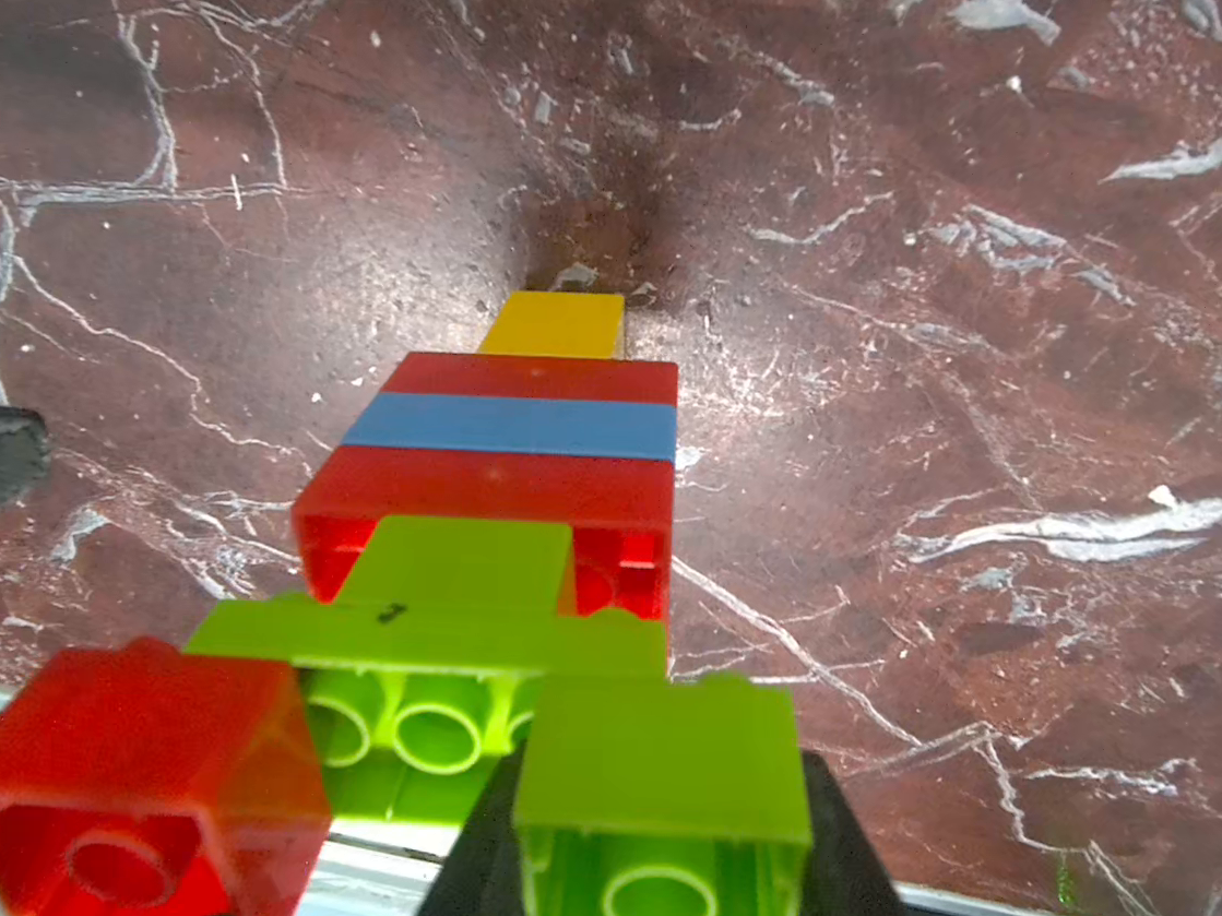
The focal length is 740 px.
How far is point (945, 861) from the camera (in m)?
0.310
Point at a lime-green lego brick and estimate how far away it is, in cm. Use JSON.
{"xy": [661, 809], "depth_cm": 7.9}
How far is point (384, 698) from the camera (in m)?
0.101
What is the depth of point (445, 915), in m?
0.069
